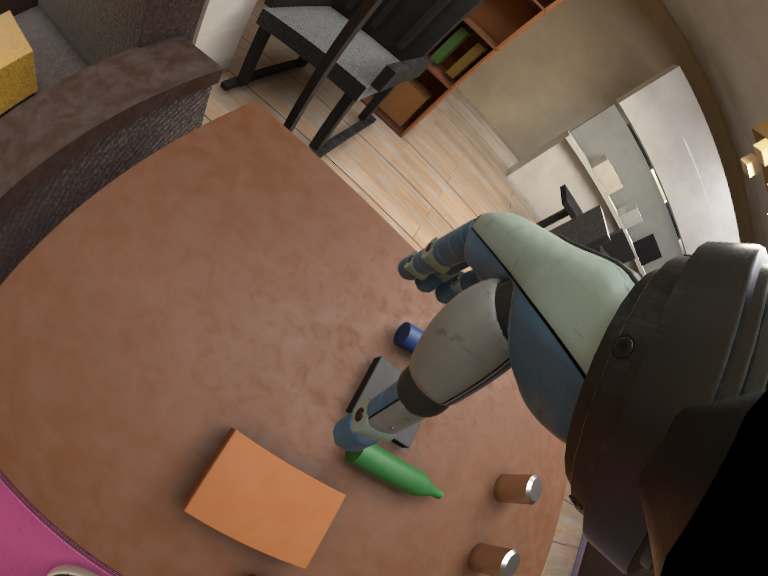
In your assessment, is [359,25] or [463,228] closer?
[463,228]

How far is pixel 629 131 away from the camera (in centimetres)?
236.7

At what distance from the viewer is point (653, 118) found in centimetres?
207.6

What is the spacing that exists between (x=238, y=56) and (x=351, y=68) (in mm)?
1097

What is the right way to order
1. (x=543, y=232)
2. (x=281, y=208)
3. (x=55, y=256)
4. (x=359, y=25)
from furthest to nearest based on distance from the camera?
1. (x=359, y=25)
2. (x=281, y=208)
3. (x=55, y=256)
4. (x=543, y=232)

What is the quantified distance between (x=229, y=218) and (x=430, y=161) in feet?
7.510

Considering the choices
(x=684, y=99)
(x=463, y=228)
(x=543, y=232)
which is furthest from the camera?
(x=684, y=99)

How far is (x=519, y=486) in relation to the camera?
545mm

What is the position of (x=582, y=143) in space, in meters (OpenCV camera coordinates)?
(2.215, -1.613, 2.756)

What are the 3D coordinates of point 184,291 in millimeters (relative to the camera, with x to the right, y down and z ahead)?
(-283, 5, 383)

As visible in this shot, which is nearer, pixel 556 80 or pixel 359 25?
pixel 359 25

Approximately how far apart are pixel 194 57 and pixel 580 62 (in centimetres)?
423.6

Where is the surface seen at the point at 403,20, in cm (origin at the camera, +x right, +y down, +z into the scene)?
(11.7, -160.8, 140.3)

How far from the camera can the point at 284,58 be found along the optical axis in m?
1.877

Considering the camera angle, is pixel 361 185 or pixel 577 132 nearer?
pixel 361 185

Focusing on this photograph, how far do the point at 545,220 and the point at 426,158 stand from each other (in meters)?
1.317

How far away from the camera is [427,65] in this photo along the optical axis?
1.537 metres

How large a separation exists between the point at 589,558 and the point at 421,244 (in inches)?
147.37

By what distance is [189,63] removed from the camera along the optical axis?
52.3 cm

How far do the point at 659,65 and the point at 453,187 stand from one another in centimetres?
343.0

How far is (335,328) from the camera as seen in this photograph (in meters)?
0.512

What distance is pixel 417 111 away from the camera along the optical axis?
7.594ft

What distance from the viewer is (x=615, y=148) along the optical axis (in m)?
2.583
